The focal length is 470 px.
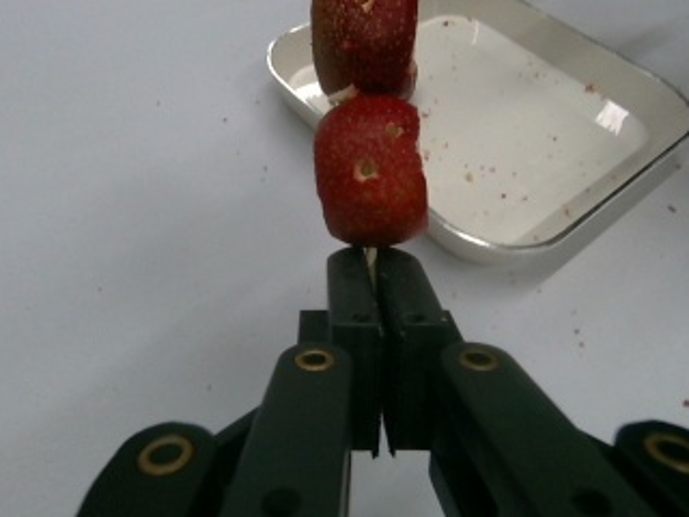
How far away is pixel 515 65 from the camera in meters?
0.246

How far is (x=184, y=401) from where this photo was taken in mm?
132

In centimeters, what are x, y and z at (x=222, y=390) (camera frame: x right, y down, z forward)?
(-3.6, 3.9, 13.6)

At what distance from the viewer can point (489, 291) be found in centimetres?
16.6

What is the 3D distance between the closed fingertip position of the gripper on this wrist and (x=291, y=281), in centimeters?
5.1

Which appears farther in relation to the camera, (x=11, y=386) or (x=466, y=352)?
(x=11, y=386)

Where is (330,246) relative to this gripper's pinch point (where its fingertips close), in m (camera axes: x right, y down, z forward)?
(-0.009, -0.012, 0.056)

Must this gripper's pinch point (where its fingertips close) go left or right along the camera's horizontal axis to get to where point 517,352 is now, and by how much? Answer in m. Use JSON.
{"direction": "right", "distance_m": 0.052}

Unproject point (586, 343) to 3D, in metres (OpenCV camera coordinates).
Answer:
(0.080, 0.028, 0.158)

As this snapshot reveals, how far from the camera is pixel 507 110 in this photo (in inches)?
8.76

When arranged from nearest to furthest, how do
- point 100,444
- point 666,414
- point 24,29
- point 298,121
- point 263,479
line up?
point 263,479 → point 100,444 → point 666,414 → point 298,121 → point 24,29

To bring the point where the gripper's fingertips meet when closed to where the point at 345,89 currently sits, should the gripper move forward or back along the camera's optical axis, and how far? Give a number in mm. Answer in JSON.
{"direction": "back", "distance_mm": 29}

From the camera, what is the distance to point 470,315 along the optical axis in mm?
160

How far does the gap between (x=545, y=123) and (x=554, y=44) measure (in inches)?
2.27

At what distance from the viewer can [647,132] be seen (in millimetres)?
224

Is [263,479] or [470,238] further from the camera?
[470,238]

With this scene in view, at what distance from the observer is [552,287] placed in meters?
0.170

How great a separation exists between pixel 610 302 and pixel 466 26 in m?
0.175

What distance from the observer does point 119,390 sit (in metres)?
0.132

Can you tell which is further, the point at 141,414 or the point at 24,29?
the point at 24,29

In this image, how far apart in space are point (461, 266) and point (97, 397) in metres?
0.126

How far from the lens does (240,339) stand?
0.477ft

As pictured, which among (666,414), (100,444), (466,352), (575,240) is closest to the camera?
(466,352)

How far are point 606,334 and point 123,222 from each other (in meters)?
0.173

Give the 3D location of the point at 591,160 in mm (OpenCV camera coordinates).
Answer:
(107, -43, 209)

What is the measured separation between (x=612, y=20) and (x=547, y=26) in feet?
0.258

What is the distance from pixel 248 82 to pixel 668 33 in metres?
0.255
